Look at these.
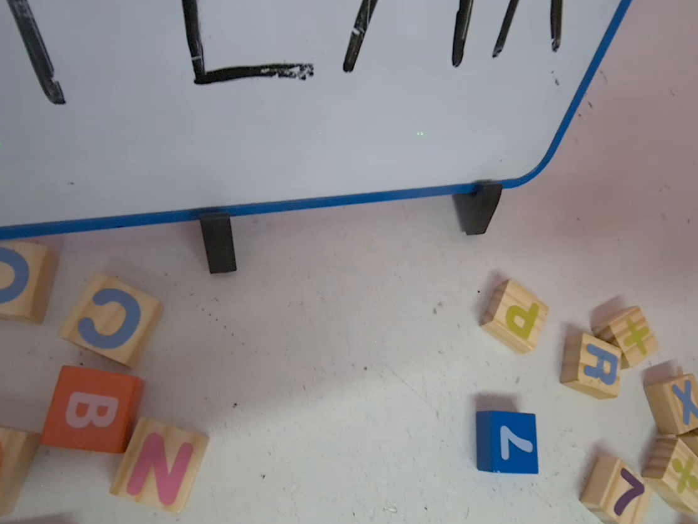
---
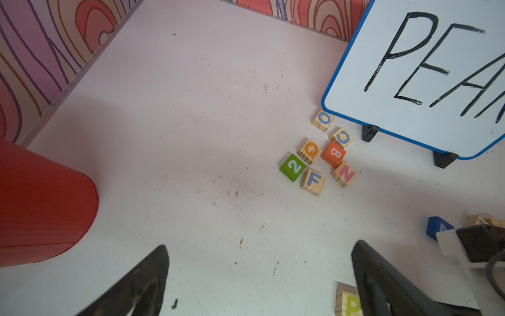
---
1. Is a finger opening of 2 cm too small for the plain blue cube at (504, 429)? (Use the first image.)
yes
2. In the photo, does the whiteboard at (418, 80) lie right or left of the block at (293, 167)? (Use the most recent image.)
right
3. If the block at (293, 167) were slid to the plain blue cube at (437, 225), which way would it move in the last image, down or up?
down
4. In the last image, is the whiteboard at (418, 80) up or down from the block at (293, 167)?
up
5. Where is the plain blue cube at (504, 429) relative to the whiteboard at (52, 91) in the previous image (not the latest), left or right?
right
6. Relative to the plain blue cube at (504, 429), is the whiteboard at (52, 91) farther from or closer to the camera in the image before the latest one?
closer
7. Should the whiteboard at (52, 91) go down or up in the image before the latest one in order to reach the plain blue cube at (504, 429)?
down
